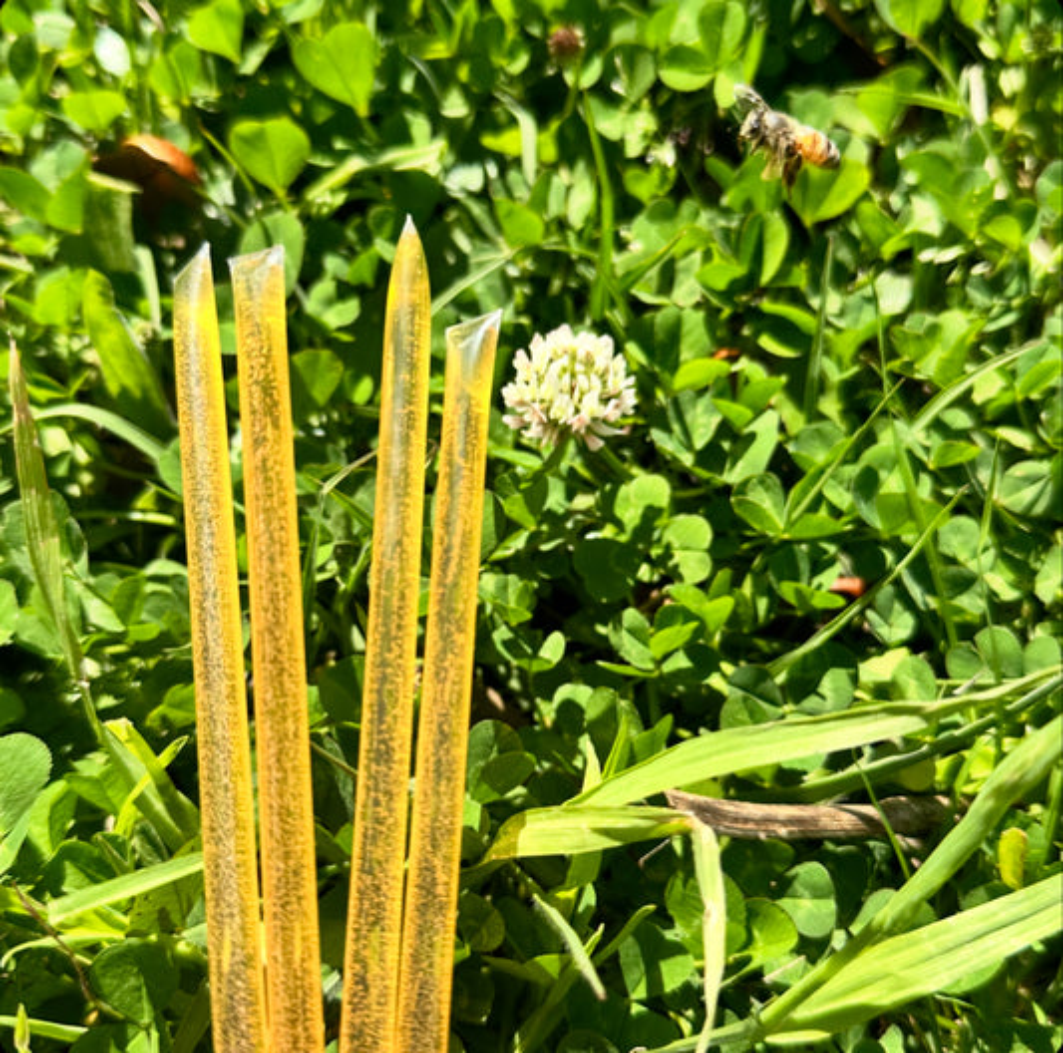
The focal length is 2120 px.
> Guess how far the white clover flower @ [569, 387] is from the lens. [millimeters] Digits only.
341
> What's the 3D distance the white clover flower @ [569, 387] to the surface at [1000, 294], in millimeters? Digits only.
79
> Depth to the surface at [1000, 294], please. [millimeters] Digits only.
363
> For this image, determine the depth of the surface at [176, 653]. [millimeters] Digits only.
329
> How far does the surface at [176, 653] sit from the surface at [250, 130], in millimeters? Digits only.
92
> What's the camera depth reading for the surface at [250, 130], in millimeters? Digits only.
360
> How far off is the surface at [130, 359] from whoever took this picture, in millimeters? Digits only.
357
